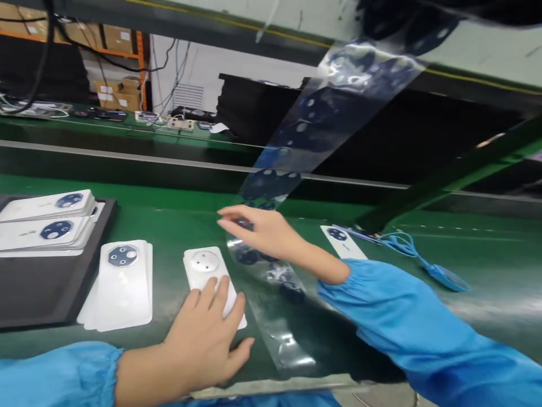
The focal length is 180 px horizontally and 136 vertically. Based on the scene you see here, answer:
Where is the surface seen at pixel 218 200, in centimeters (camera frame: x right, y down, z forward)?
(-15.2, -1.1, 51.6)

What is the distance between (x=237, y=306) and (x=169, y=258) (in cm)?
16.0

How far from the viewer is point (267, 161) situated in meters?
0.34

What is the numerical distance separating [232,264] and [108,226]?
27.9 centimetres

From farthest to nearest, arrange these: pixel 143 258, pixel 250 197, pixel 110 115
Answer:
pixel 110 115 → pixel 250 197 → pixel 143 258

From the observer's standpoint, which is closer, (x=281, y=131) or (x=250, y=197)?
(x=281, y=131)

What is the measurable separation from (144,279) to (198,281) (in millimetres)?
96

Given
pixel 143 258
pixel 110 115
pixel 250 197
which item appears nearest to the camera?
pixel 143 258

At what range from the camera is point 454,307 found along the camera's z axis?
0.54 metres

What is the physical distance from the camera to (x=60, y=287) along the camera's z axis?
0.16 meters

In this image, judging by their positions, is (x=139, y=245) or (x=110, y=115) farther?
(x=110, y=115)

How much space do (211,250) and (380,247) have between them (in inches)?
19.97

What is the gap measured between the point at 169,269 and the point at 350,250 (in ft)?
1.50

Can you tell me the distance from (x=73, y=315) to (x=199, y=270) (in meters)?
0.20

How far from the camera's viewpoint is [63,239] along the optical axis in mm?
207

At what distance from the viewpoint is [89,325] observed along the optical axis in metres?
0.17

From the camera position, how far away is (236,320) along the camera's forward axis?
0.858ft

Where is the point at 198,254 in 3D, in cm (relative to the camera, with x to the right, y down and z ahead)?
(-14.3, 13.7, 33.6)

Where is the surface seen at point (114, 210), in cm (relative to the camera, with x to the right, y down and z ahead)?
(-33.5, 2.0, 30.7)

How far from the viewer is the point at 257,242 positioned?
27.9 centimetres

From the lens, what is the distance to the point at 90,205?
0.27 meters

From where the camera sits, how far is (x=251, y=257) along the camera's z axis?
0.40m

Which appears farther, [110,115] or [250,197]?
[110,115]
